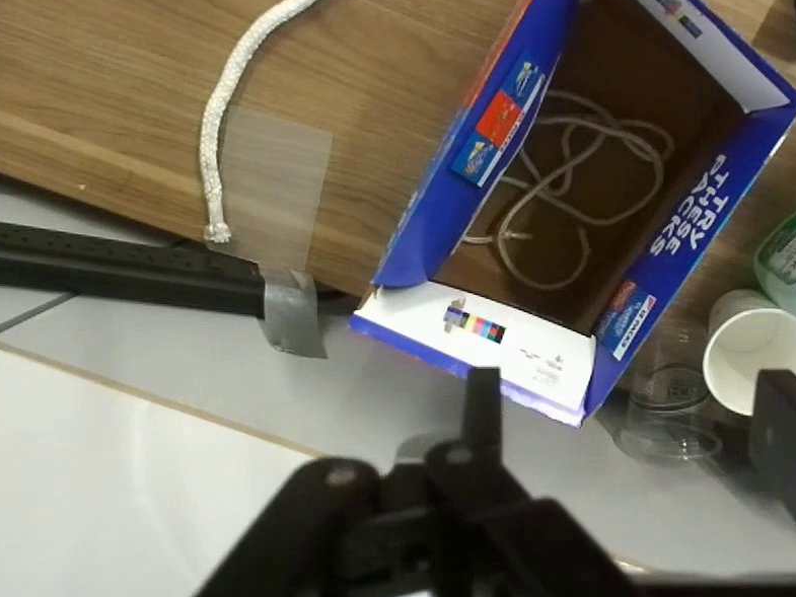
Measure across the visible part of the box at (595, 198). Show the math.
True span ≈ 16.8 cm
Edges: (457, 115), (698, 260)
Apparent span = √((698 - 457)² + (260 - 115)²) = 281 px
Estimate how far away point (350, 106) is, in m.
0.648
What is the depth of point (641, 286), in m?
0.493
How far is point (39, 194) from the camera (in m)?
0.700
